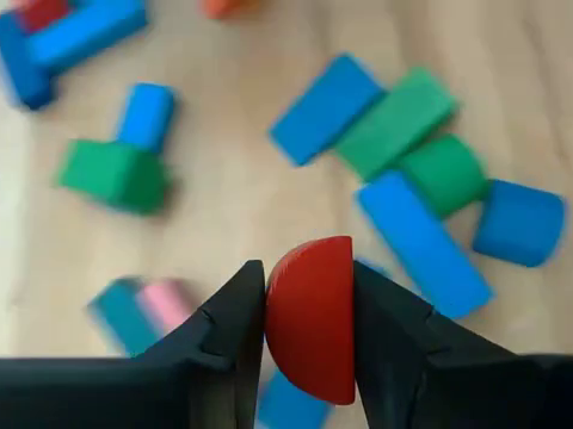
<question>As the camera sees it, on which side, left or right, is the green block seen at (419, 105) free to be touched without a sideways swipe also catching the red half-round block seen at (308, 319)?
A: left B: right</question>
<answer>B</answer>
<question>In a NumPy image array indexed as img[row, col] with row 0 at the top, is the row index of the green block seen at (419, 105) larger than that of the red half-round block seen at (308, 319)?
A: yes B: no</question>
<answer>B</answer>
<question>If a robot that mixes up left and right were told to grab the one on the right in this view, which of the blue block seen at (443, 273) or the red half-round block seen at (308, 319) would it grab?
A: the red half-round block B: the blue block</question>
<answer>A</answer>
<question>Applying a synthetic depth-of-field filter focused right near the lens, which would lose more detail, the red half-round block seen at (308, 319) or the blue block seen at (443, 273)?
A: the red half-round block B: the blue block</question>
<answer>B</answer>
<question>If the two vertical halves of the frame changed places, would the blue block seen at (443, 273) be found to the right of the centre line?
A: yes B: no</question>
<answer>B</answer>
